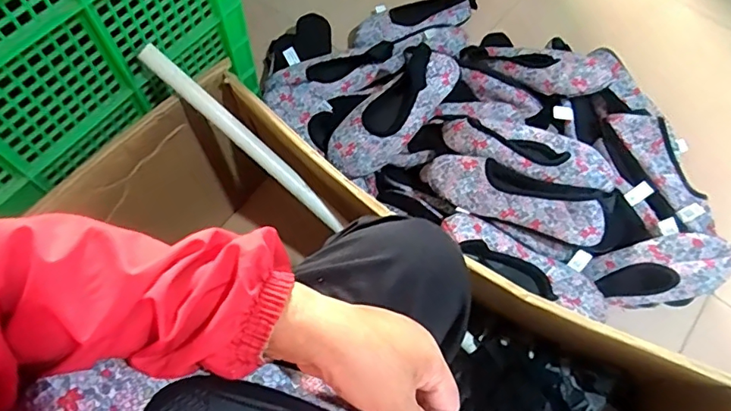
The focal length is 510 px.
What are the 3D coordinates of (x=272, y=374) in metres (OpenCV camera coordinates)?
(-0.066, 0.120, 0.365)

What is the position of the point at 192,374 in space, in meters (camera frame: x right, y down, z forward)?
(-0.116, 0.114, 0.345)

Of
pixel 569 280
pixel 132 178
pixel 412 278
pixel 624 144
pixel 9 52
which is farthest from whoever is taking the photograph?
pixel 624 144

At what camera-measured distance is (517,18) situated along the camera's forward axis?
1112 millimetres

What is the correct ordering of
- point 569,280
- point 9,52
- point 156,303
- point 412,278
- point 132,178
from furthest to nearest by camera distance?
1. point 569,280
2. point 132,178
3. point 9,52
4. point 412,278
5. point 156,303

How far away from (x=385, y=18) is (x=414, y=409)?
861 mm

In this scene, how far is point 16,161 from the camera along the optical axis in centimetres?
56.7

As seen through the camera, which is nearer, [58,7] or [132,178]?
[58,7]

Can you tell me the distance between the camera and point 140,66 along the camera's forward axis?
2.077 feet

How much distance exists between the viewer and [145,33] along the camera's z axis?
2.007 feet

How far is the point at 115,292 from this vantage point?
29.5 centimetres

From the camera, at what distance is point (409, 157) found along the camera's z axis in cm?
84.9

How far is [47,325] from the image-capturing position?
0.937 feet

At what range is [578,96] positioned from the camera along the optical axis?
0.846 m

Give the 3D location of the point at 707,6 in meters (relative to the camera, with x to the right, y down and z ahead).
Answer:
(0.783, -0.455, 1.173)

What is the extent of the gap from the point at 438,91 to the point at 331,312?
1.888 feet

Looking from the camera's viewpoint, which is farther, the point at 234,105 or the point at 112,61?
the point at 234,105

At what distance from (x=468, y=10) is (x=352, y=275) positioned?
33.35 inches

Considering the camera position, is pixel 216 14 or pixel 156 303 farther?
pixel 216 14

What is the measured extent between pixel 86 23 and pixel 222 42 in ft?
0.726

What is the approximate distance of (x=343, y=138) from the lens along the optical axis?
0.823m

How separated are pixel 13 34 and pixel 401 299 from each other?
434 millimetres

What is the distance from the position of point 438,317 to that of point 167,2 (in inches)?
18.89
